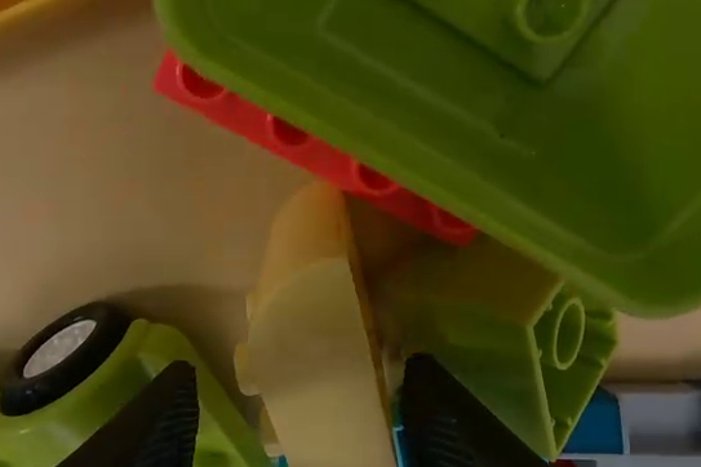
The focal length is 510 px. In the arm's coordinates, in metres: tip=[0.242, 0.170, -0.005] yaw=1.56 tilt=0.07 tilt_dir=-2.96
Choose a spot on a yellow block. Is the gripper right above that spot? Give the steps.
Yellow block: pixel (320, 394)
Going straight down, the gripper lands at: (301, 386)
Gap right in the image ≈ 0.004 m
Gap up in the image ≈ 0.006 m
Image right, in the arm's axes = (cos(yaw), sin(yaw)) = (cos(1.56), sin(1.56)) = (0.011, 1.000)
Image up, in the arm's axes = (-sin(yaw), cos(yaw)) = (-1.000, 0.011)
Move = gap right × image right + gap up × image up = 0.004 × (0.011, 1.000) + 0.006 × (-1.000, 0.011) = (-0.006, 0.004) m
Target = tip + move = (0.242, 0.170) + (-0.006, 0.004) = (0.236, 0.174) m
Distance to move = √((-0.006)² + 0.004²) = 0.007 m
Lined up (within 0.02 m)? 0.007 < 0.02, so yes
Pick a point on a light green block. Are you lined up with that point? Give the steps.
Light green block: pixel (482, 341)
Going straight down, the gripper lands at: (301, 386)
Gap right in the image ≈ 0.031 m
Gap up in the image ≈ 0.014 m
Image right, in the arm's axes = (cos(yaw), sin(yaw)) = (cos(1.56), sin(1.56)) = (0.011, 1.000)
Image up, in the arm's axes = (-sin(yaw), cos(yaw)) = (-1.000, 0.011)
Move = gap right × image right + gap up × image up = 0.031 × (0.011, 1.000) + 0.014 × (-1.000, 0.011) = (-0.014, 0.031) m
Target = tip + move = (0.242, 0.170) + (-0.014, 0.031) = (0.228, 0.201) m
Distance to move = √((-0.014)² + 0.031²) = 0.034 m
Lined up (within 0.02 m)? 0.034 ≥ 0.02, so no
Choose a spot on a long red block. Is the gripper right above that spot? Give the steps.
Long red block: pixel (294, 147)
Going straight down, the gripper lands at: (301, 386)
Gap right in the image ≈ 0.000 m
Gap up in the image ≈ 0.045 m
Image right, in the arm's axes = (cos(yaw), sin(yaw)) = (cos(1.56), sin(1.56)) = (0.011, 1.000)
Image up, in the arm's axes = (-sin(yaw), cos(yaw)) = (-1.000, 0.011)
Move = gap right × image right + gap up × image up = 0.000 × (0.011, 1.000) + 0.045 × (-1.000, 0.011) = (-0.045, 0.000) m
Target = tip + move = (0.242, 0.170) + (-0.045, 0.000) = (0.197, 0.170) m
Distance to move = √((-0.045)² + 0.000²) = 0.045 m
Lined up (within 0.02 m)? 0.045 ≥ 0.02, so no
